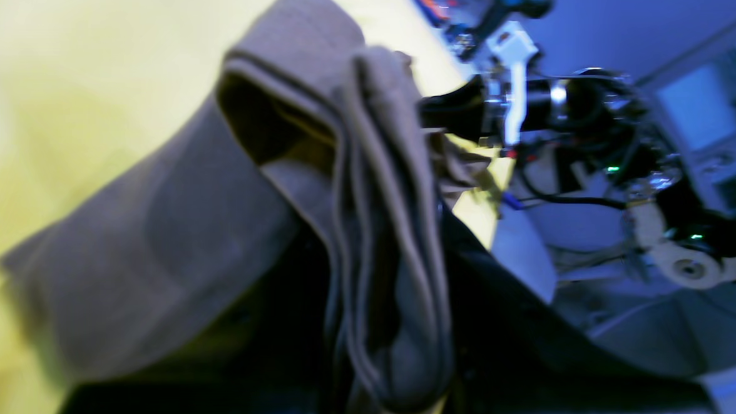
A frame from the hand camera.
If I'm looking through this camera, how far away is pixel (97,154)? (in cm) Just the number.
16.2
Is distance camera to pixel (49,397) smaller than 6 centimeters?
No
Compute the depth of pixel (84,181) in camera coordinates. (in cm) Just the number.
15.3
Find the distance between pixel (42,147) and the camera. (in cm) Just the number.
14.8
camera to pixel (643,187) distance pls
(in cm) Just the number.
35.6
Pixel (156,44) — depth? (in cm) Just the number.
21.2
